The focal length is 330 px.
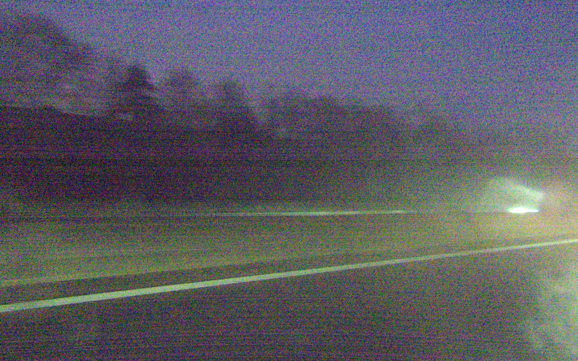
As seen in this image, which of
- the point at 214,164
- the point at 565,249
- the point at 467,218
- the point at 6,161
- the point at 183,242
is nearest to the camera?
the point at 183,242

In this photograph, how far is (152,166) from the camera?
109 ft

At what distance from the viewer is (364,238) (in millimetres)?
8611

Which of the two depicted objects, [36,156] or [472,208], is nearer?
[472,208]

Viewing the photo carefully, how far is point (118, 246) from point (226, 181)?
98.6 feet

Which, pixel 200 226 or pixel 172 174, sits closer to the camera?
pixel 200 226

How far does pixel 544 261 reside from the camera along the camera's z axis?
745cm

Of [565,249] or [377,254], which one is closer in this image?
[377,254]

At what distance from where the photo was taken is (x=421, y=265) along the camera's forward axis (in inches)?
259

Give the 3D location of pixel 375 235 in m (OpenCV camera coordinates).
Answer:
(2.31, 1.42, 8.80)

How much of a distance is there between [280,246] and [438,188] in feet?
163

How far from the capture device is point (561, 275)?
6089 mm

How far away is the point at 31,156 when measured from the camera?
27262 millimetres

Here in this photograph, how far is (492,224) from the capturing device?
38.8ft

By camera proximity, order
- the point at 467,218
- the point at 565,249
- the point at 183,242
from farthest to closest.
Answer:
the point at 467,218 → the point at 565,249 → the point at 183,242

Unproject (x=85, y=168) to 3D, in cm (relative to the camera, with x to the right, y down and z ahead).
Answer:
(-1837, -104, 2924)

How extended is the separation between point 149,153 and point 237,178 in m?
9.45

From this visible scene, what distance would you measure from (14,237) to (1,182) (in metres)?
26.8

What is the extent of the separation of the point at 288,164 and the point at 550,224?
35.1m

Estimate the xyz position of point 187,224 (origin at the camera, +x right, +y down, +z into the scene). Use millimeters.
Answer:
(-1999, 840, 6422)

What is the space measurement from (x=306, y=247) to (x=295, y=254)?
36 cm

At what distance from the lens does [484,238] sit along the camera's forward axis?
11010 millimetres

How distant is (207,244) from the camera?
6.51 meters
